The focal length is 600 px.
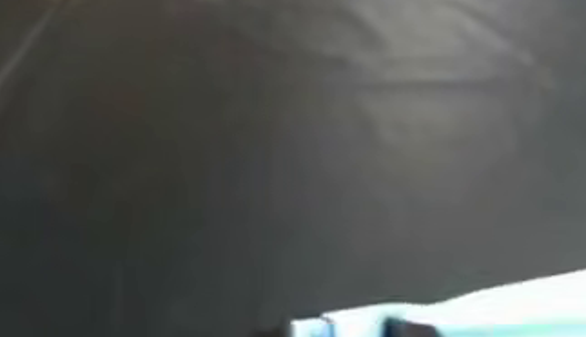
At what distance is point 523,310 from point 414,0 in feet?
0.975

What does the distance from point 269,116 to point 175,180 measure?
0.074 m

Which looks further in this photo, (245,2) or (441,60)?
(245,2)

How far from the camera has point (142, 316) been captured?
25.1 centimetres

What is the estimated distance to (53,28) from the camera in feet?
1.532

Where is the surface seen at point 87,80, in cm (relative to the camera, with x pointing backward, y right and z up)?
(-40.5, -13.6, 5.8)

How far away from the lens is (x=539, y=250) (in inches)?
10.51

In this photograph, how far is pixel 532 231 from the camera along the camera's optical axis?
27.8 cm

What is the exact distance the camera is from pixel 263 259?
27.3 centimetres

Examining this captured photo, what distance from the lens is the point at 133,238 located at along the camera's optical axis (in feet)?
0.944

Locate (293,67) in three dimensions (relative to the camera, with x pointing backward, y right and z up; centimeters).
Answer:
(-40.4, 0.0, 6.7)

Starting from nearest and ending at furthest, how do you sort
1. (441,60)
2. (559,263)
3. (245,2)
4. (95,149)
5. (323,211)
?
(559,263), (323,211), (95,149), (441,60), (245,2)

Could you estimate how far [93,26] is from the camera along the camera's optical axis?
1.530ft

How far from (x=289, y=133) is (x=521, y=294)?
0.518ft

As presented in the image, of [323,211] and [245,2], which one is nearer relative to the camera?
[323,211]

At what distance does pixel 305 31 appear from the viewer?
0.442 meters

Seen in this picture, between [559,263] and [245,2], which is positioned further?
[245,2]

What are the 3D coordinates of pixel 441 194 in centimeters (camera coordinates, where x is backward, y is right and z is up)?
(-30.0, 7.6, -1.4)

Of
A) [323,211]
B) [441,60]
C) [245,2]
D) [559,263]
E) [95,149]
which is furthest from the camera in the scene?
[245,2]

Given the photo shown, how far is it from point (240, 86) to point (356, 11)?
0.427ft

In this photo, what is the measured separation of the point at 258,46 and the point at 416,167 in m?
0.167

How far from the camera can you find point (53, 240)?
11.44 inches

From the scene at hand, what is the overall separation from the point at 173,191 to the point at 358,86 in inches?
5.53
